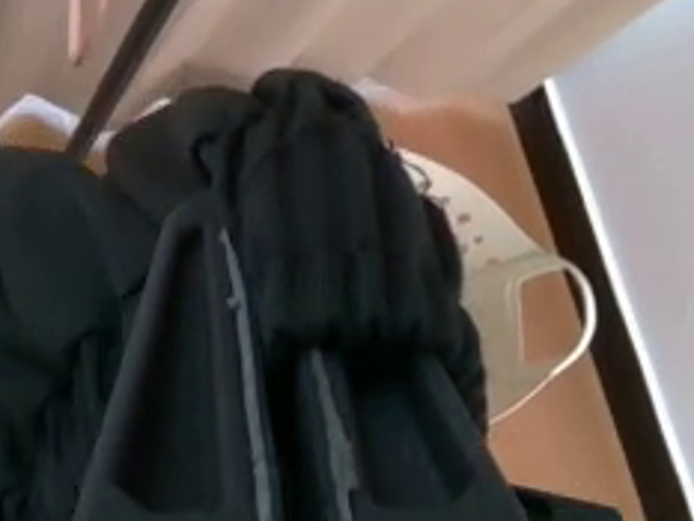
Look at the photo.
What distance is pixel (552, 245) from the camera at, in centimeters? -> 177.6 cm
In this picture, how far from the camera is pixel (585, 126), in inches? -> 66.6 in
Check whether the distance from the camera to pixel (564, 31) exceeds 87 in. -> no
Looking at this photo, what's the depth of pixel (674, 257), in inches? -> 61.5 in
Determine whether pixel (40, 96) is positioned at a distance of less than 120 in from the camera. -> yes
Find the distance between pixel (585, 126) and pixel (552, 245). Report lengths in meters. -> 0.216 m
